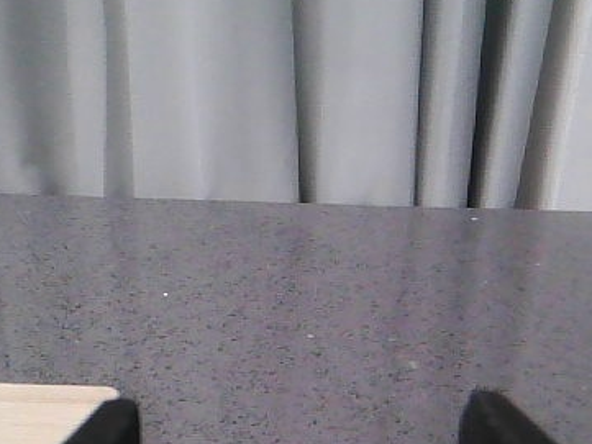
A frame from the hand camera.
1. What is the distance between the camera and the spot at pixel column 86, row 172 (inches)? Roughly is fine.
I'd say 31in.
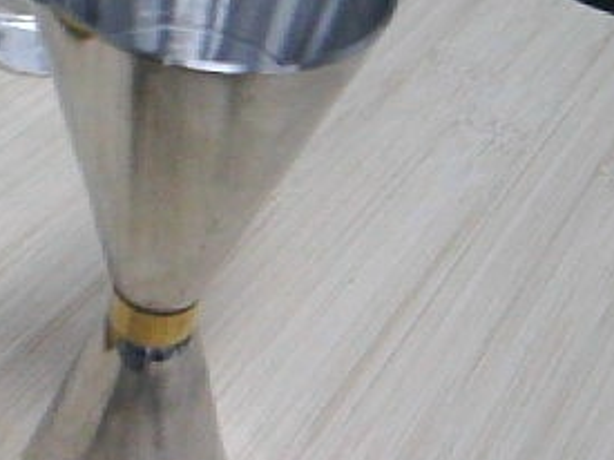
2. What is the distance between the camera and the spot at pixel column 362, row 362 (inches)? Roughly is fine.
I'd say 10in.
